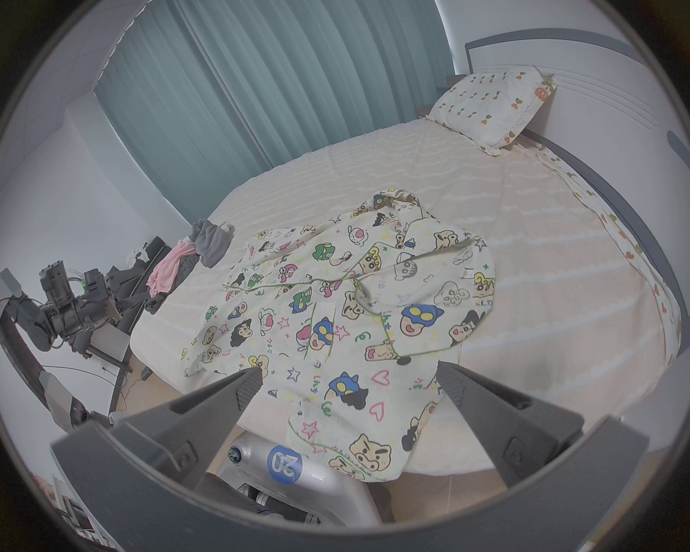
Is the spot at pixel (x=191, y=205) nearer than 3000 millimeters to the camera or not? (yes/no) Yes.
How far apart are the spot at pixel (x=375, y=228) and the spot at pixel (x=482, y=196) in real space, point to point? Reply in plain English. ~252 millimeters
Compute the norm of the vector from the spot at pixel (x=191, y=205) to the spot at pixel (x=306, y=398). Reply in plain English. About 2756 millimeters, straight-line.
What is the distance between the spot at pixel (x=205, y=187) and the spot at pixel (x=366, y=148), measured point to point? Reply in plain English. They're about 1983 millimeters apart.
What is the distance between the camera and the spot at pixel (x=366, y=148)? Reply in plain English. 772 millimeters, roughly.
